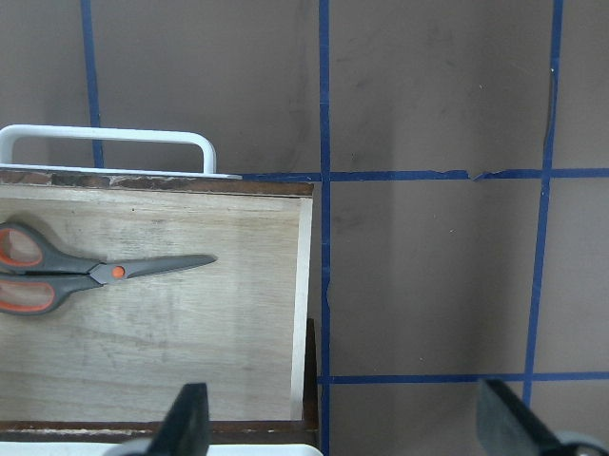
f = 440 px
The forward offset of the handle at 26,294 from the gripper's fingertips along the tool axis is 18.9cm.
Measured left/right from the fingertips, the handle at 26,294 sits 23.5cm to the left.
